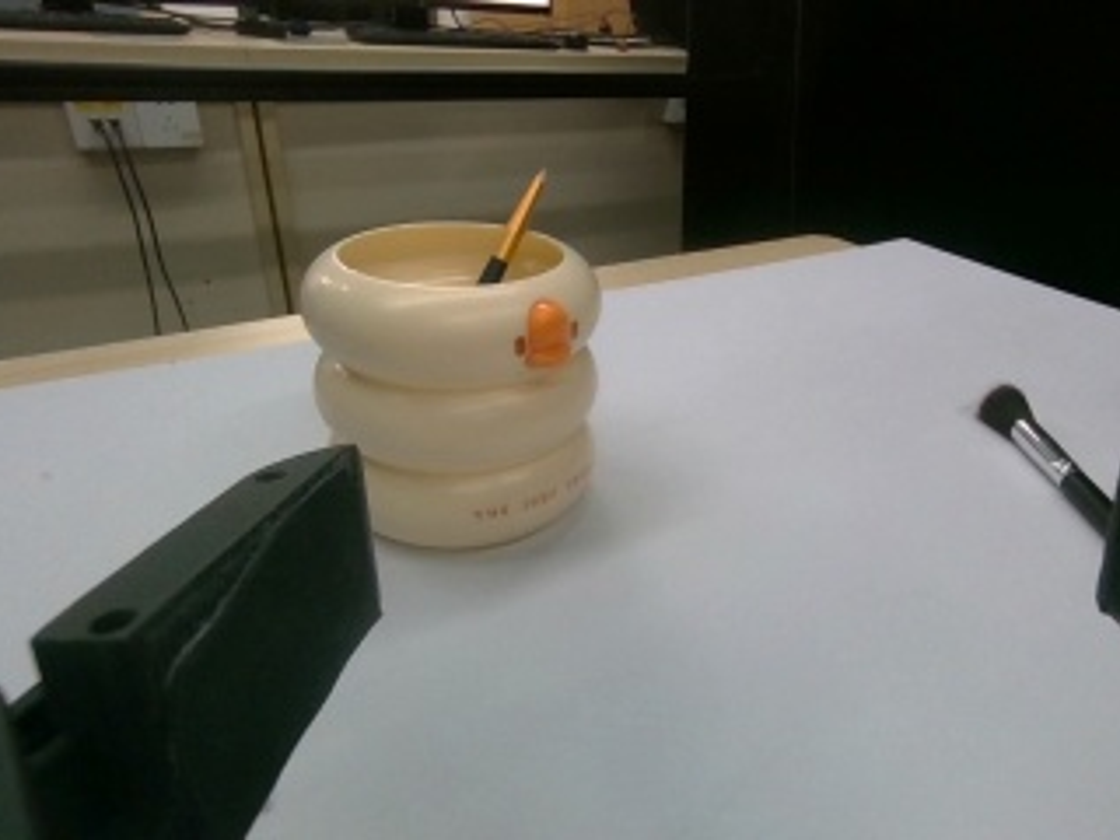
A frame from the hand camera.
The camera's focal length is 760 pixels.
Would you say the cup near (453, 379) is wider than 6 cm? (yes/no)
yes
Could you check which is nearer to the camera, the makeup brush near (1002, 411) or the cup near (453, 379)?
Between the makeup brush near (1002, 411) and the cup near (453, 379), the one that comes first in depth is the cup.
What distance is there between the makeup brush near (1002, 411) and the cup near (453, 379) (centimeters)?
Measured point to point, the makeup brush near (1002, 411) and the cup near (453, 379) are 28.1 cm apart.
